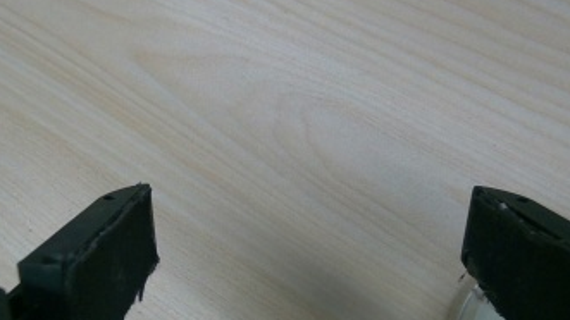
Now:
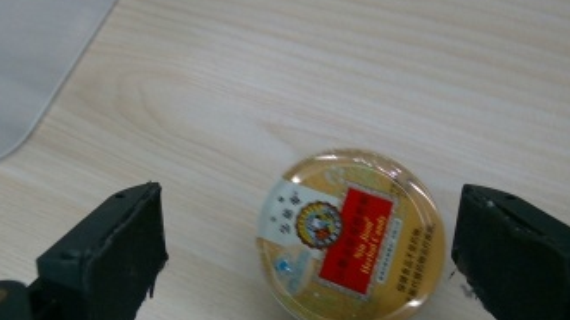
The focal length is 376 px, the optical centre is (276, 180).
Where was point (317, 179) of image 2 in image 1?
hidden
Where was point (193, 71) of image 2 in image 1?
[369, 107]
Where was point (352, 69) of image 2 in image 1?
[560, 138]
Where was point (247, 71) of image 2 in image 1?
[432, 118]
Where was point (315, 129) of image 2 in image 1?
hidden
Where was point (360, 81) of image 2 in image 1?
out of view
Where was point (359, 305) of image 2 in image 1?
out of view
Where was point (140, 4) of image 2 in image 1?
[308, 12]
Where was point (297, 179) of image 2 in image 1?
hidden
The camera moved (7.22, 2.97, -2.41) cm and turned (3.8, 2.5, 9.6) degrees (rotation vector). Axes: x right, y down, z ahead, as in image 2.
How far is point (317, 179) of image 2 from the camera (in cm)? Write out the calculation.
Same point in image 1: hidden, so can't triangulate
Depth ≈ 14.7 cm
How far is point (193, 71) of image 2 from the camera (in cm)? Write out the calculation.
Same point in image 1: (369, 107)
Lens distortion: small
Without the rotation = (369, 107) rotated by (-3.8, -2.5, -9.6) degrees = (340, 120)
Disparity in x = 340 − 193 = 147 px
Pixels from centre = 340 − 276 = 64 px
Depth = (focal length × move right − pixels from centre × move ahead) ÷ disparity = (376 × 7.22 − 64 × (-2.41)) ÷ 147 = (2714.72 − (-154.24)) ÷ 147 = 2868.96 ÷ 147 = 19.5 cm
